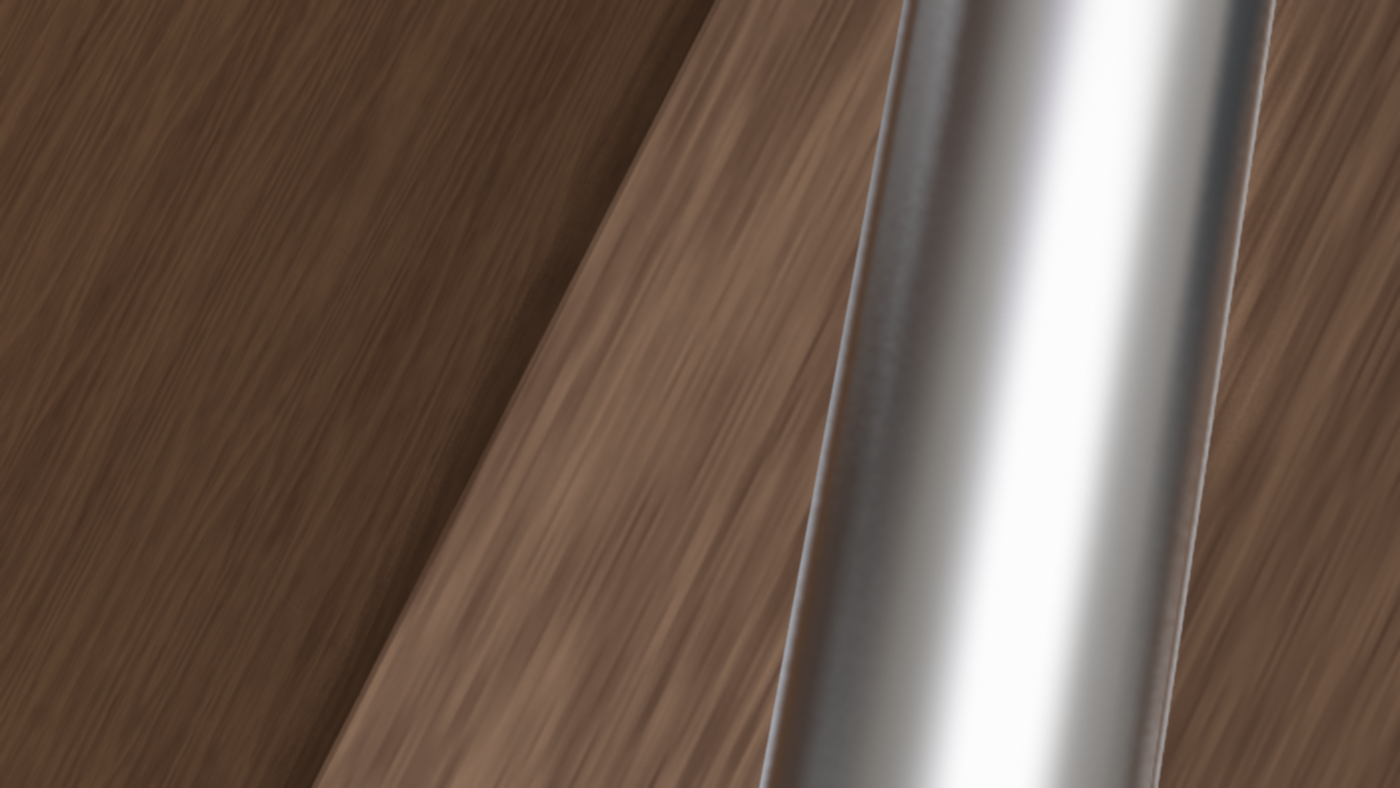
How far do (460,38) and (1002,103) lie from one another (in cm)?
126.7

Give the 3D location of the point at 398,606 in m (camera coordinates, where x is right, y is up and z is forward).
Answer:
(-0.157, -0.111, 1.813)

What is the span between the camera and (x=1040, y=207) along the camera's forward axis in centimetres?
60.0

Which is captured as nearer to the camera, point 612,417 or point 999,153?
point 999,153

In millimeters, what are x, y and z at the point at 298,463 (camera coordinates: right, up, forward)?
(-210, -36, 1822)

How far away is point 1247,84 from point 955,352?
3.10 inches

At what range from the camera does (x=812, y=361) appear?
1085 millimetres

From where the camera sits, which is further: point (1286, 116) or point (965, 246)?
point (1286, 116)

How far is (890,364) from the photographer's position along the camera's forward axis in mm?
604

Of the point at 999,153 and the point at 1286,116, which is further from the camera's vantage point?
the point at 1286,116

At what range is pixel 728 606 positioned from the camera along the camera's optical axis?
1.074 m

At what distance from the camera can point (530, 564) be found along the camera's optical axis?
1075mm

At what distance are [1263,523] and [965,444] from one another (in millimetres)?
509

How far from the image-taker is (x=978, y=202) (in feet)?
1.982

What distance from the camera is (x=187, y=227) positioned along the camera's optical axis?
1839mm

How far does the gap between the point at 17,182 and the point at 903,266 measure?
4.251ft

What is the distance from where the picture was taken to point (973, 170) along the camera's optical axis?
0.607 m

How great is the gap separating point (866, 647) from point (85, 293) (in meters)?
1.300

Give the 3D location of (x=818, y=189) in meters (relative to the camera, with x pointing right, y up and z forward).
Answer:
(0.037, 0.064, 1.093)

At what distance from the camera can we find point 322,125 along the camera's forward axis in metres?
1.848

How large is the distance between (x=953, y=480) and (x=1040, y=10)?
0.087 metres
